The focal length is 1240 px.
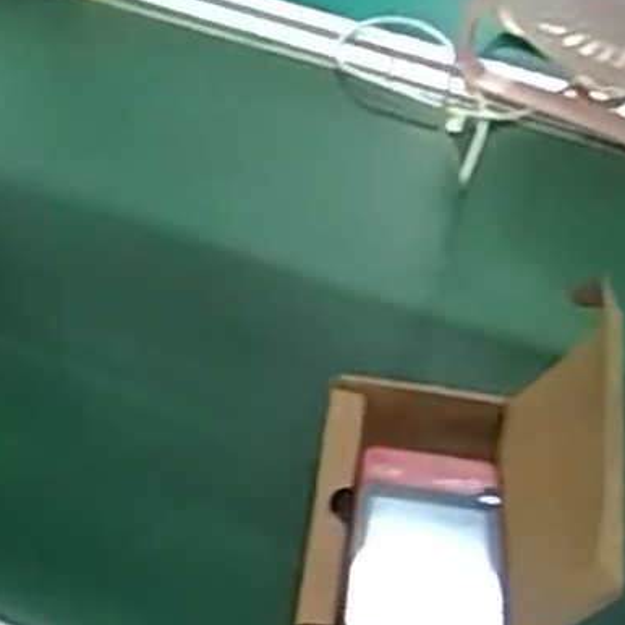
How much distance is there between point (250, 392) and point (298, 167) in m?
0.15

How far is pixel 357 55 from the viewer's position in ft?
2.61

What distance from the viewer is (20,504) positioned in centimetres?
57.9

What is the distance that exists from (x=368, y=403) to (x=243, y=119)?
236mm

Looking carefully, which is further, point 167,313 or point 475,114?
point 475,114

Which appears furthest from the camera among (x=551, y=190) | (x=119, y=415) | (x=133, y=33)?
(x=133, y=33)

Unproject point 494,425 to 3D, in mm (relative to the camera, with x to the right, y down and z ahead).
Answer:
(84, 52, 577)

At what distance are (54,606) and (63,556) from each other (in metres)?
0.03

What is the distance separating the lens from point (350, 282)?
66.9 centimetres

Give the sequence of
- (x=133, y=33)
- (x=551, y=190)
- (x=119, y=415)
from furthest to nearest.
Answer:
(x=133, y=33) > (x=551, y=190) > (x=119, y=415)

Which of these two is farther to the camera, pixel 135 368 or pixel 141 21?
pixel 141 21

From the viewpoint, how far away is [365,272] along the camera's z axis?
67.2cm

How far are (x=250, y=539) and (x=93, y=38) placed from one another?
37.4 centimetres

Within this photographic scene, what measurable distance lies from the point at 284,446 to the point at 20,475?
0.419 feet

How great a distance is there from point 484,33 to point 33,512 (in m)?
0.44

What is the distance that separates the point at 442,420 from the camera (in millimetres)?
579

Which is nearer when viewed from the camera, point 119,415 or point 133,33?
point 119,415

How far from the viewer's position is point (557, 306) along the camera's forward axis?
66.8cm

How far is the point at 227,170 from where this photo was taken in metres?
0.71

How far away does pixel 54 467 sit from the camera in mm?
592

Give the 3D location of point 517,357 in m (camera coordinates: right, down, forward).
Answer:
(0.107, 0.023, 0.650)

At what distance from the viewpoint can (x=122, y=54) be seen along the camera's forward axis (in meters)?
0.78

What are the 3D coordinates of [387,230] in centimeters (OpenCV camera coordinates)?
(4.1, -4.5, 68.8)
